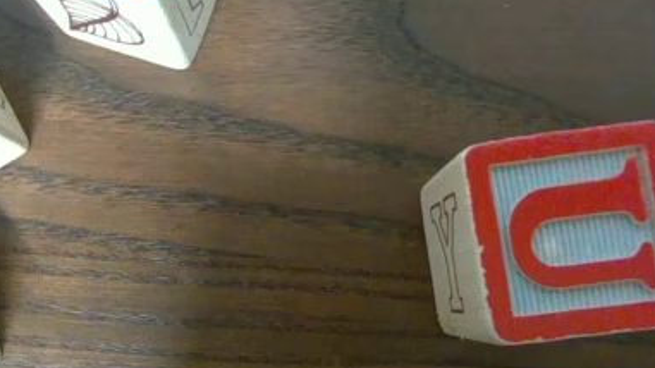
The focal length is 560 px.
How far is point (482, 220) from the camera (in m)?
0.081
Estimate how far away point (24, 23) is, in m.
0.121
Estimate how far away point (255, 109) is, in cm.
11.6
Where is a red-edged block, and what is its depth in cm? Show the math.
Location: (559, 246)
Edges: (546, 135), (571, 336)
Span in the image = √((571 - 546)² + (336 - 135)²) = 203 px
Real span ≈ 2.9 cm
Distance from the camera = focal length · real span / span in the image = 560 · 2.9 / 203 = 8.0 cm
